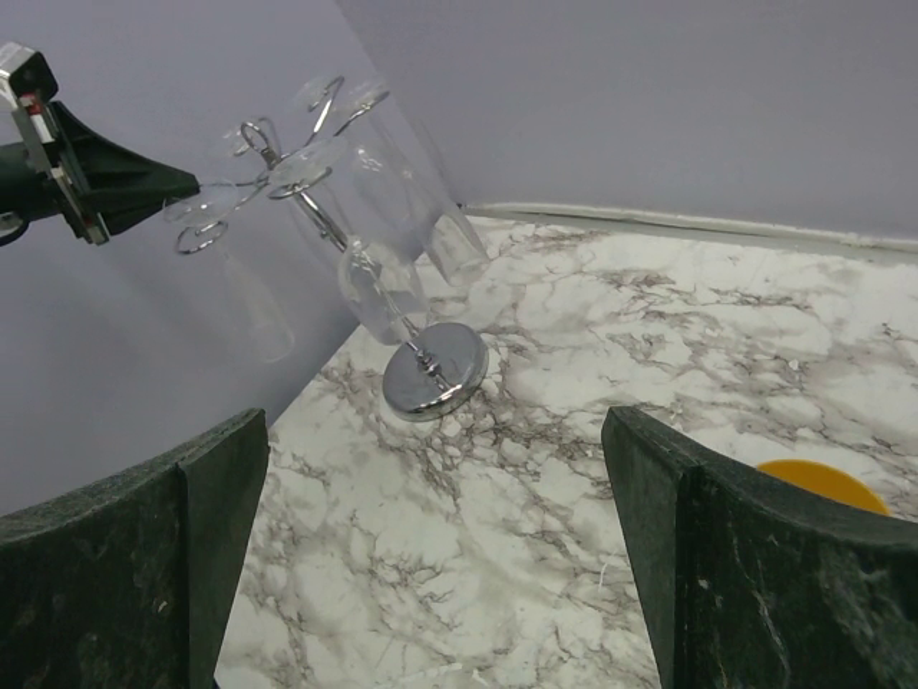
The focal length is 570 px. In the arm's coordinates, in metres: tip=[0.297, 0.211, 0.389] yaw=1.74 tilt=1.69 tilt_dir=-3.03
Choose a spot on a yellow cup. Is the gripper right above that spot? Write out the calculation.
Yellow cup: pixel (814, 477)
Where the gripper would land: below the picture
Gap right in the picture ~ 0.117 m
Gap up in the picture ~ 0.069 m
Picture right, in the arm's axes = (cos(yaw), sin(yaw)) = (cos(1.74), sin(1.74)) = (-0.168, 0.986)
Picture up, in the arm's axes = (-sin(yaw), cos(yaw)) = (-0.986, -0.168)
Move = gap right * picture right + gap up * picture up = 0.117 * (-0.168, 0.986) + 0.069 * (-0.986, -0.168) = (-0.088, 0.104) m
Goal = tip + move = (0.297, 0.211) + (-0.088, 0.104) = (0.209, 0.315) m
Distance to move = sqrt((-0.088)**2 + 0.104**2) = 0.136 m
Lined up (within 0.02 m)? 0.136 >= 0.02, so no
